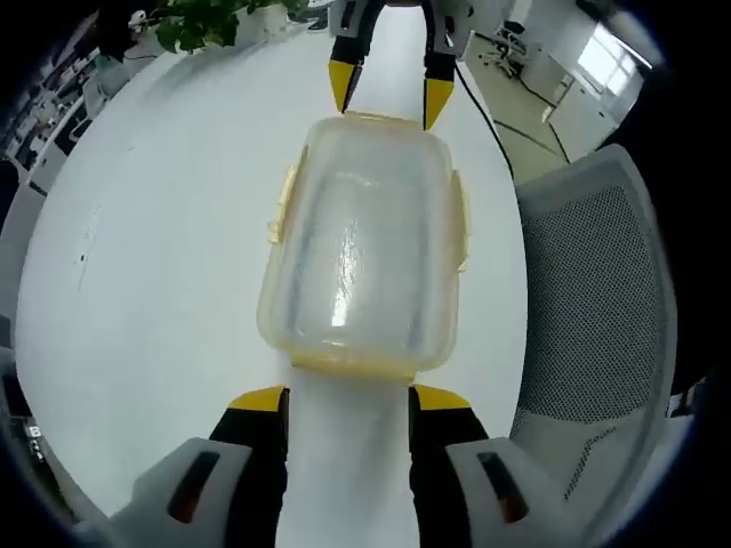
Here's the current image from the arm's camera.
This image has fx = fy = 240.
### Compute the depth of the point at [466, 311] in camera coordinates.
20.0 cm.

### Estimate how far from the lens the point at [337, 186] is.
22.5 cm.

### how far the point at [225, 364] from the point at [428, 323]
17.6 cm.

